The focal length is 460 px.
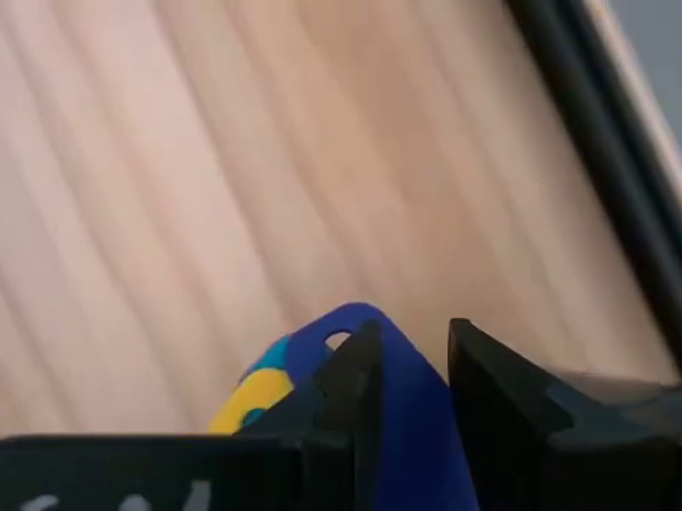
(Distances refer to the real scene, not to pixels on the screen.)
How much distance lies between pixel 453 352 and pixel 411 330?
0.271ft

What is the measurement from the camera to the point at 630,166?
0.171 m

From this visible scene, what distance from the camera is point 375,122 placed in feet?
0.609

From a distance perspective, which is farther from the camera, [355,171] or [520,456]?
[355,171]

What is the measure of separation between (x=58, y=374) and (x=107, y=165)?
8.1cm

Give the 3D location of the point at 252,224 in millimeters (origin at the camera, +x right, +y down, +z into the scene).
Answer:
(-34, -12, 183)

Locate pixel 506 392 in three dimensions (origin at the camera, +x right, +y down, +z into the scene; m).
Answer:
(0.026, 0.021, 0.069)

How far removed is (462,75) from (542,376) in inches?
5.86

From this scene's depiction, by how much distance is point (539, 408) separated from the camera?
0.063 meters

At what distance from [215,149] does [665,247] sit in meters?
0.180

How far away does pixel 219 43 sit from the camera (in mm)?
189

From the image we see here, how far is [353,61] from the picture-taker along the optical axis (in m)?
0.187

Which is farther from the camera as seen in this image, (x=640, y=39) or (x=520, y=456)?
(x=640, y=39)

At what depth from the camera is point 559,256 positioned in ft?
0.593

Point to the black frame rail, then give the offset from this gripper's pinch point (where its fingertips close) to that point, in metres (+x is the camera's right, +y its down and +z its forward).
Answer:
(635, 186), offset (0.097, -0.046, 0.063)

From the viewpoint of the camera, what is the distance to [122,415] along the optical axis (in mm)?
178

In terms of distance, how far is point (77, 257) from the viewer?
0.599 ft
